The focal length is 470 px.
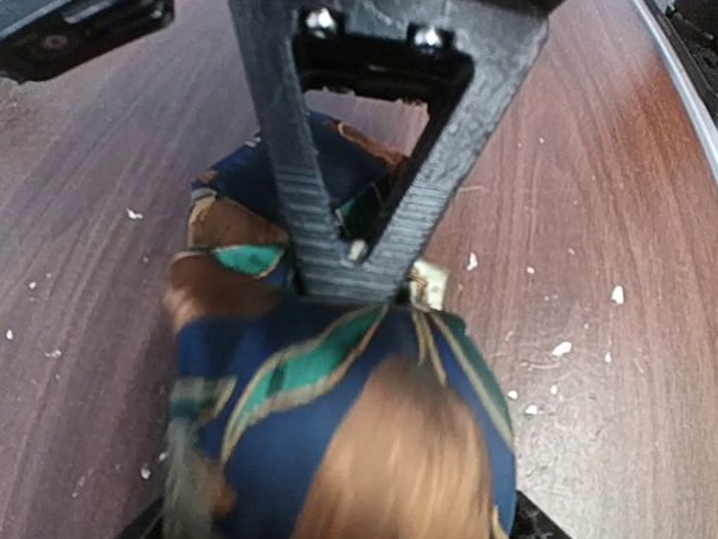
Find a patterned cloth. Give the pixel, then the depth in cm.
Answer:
(339, 443), 6.5 cm

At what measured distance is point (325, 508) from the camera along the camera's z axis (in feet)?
0.203

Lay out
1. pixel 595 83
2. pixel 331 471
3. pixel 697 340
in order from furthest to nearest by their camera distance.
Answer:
pixel 595 83 → pixel 697 340 → pixel 331 471

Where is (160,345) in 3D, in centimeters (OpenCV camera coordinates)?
(-6.2, 2.4, 13.7)

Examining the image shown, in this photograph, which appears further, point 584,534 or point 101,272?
point 101,272

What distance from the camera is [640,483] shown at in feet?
0.362

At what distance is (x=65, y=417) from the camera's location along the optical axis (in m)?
0.122

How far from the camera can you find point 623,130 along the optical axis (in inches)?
7.73

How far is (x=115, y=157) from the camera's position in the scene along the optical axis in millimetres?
187

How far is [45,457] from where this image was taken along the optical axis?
0.375ft

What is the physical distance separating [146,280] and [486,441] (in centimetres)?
12.4

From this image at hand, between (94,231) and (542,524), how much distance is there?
175 millimetres

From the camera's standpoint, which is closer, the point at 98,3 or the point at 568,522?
the point at 98,3

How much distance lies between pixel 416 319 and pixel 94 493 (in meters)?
0.105

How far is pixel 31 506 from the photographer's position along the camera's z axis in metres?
0.105

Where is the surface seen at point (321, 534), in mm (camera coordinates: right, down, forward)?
(-5, 39, 61)

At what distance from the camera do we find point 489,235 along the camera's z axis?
0.160m

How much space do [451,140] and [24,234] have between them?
0.574 ft
